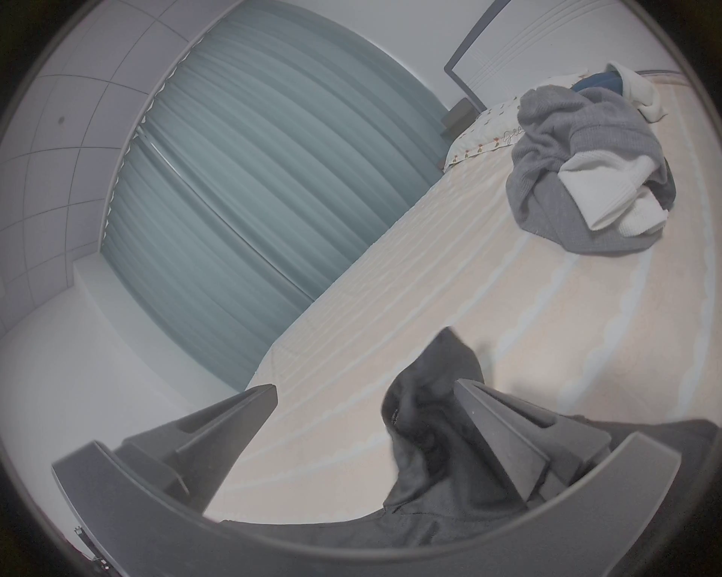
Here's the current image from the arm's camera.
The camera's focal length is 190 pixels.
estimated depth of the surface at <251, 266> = 137.7 centimeters
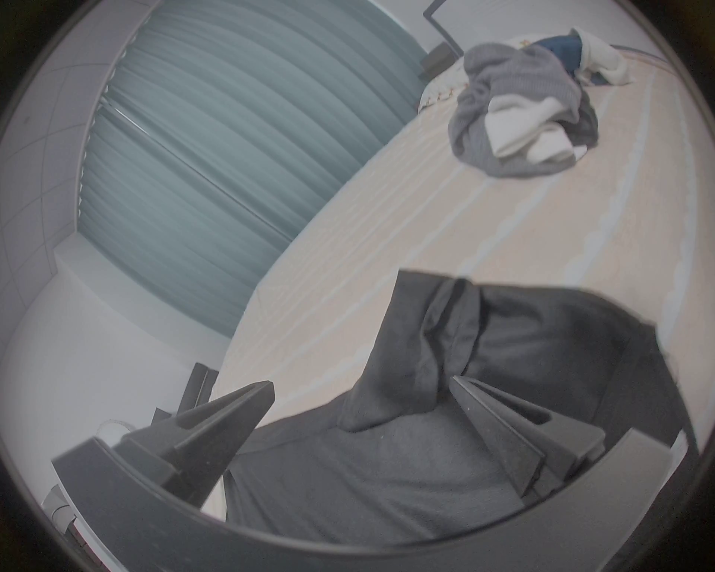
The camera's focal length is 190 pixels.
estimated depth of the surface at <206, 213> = 123.5 centimeters
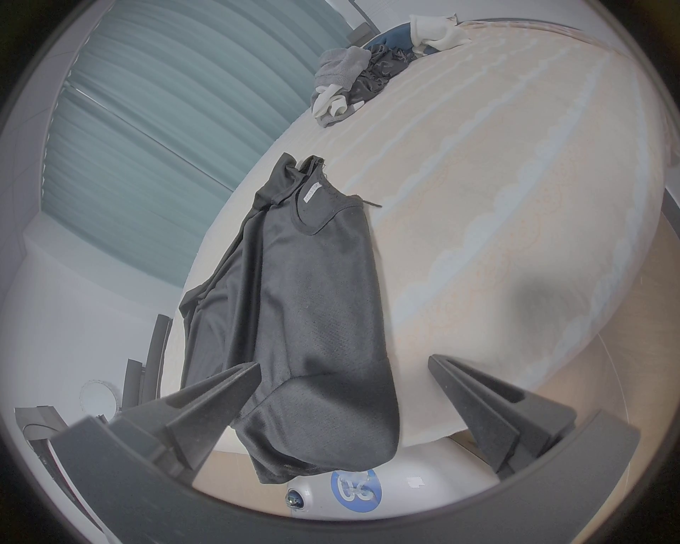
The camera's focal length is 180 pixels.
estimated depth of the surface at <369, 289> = 11.4 centimeters
